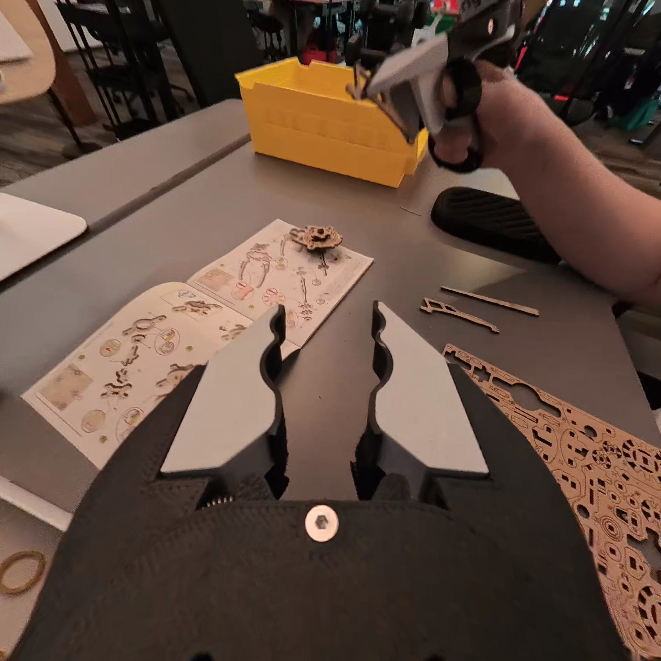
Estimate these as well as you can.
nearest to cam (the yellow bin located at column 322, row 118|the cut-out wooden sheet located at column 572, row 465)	the cut-out wooden sheet
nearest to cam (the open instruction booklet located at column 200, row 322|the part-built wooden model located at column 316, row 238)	the open instruction booklet
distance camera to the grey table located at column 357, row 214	39.4 centimetres
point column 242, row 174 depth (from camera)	44.0 centimetres
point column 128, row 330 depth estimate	22.5 centimetres
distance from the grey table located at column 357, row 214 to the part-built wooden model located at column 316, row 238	10.7 centimetres
